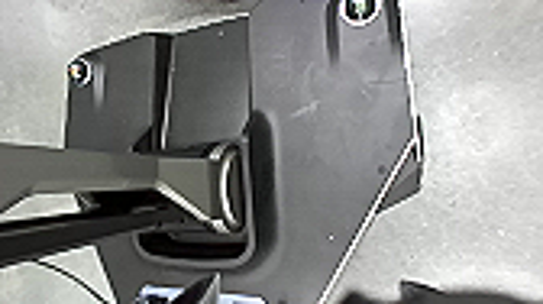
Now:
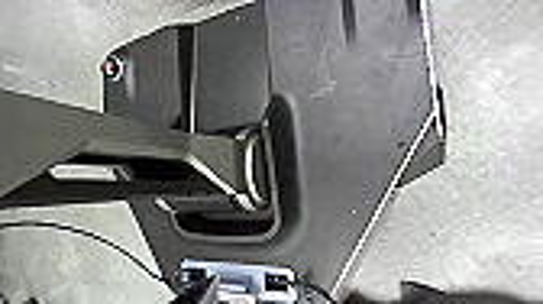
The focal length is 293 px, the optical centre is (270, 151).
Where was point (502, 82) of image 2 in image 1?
[469, 117]
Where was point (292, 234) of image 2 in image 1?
[266, 260]
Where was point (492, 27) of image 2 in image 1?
[461, 65]
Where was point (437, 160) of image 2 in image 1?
[416, 186]
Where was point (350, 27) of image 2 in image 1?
[334, 49]
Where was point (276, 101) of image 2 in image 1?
[256, 118]
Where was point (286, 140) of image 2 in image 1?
[264, 159]
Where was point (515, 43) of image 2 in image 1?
[480, 82]
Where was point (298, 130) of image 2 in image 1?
[278, 149]
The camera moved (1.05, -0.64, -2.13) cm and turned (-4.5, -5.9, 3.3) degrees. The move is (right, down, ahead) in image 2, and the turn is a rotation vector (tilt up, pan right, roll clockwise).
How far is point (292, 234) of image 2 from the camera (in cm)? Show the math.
In image 1: (266, 260)
Lens distortion: small
With the camera's turn undone = (266, 260) rotated by (4.5, 5.9, -3.3) degrees = (301, 234)
Disparity in x = 301 - 292 = 9 px, too small to triangulate
Estimated depth ~ 43.8 cm
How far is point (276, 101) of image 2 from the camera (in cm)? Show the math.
In image 1: (256, 118)
Lens distortion: small
With the camera's turn undone = (256, 118) rotated by (4.5, 5.9, -3.3) degrees = (284, 94)
Disparity in x = 284 - 276 = 8 px, too small to triangulate
Estimated depth ~ 44.7 cm
